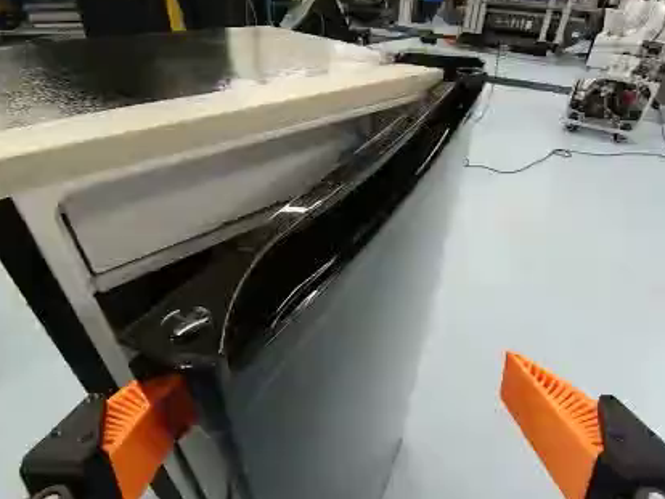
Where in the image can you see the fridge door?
(341, 339)

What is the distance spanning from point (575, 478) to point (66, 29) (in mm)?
5090

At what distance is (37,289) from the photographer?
22.9 cm

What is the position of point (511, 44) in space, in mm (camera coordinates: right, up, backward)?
(2750, 3134, -5872)

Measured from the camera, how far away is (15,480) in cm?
76.9

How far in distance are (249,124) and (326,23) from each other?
5.684 metres

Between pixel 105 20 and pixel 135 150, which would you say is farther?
pixel 105 20

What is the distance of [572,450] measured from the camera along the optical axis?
0.117 metres

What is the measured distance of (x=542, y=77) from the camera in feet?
15.017

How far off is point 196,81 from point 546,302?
131.9cm

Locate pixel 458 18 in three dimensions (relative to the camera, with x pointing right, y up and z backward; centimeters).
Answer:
(235.3, 426.6, -720.6)

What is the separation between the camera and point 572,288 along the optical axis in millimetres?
1376

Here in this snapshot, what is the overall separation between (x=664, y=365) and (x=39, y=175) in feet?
4.975

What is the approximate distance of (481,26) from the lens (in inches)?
239.96

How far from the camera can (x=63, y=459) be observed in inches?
4.35

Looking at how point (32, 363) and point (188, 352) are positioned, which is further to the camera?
point (32, 363)

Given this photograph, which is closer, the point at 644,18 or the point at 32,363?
the point at 32,363

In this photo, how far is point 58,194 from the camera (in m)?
0.231
